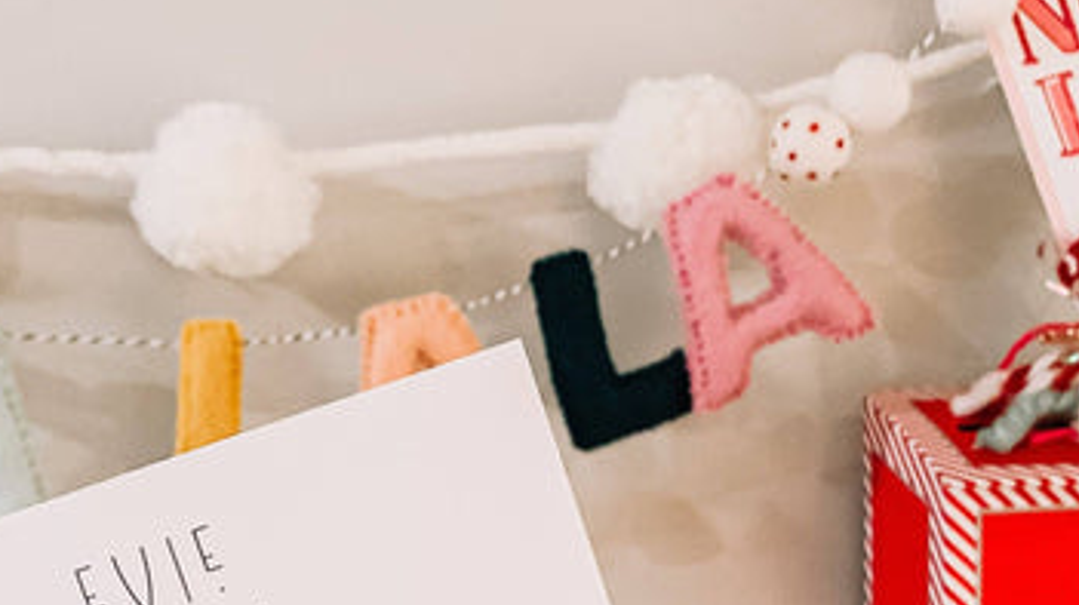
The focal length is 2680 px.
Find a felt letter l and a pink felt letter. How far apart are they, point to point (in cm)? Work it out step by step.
Felt letter l: pixel (591, 360), depth ≈ 88.7 cm
Pink felt letter: pixel (770, 308), depth ≈ 88.8 cm
Offset in the image plane ≈ 6.2 cm
Depth offset = 88.8 - 88.7 = 0.1 cm
Straight-line distance = √(offset in the image plane² + depth offset²) = √(6.2² + 0.1²) = 6.2 cm
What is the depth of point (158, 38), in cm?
91.4
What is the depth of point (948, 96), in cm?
94.9
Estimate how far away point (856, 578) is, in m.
0.996
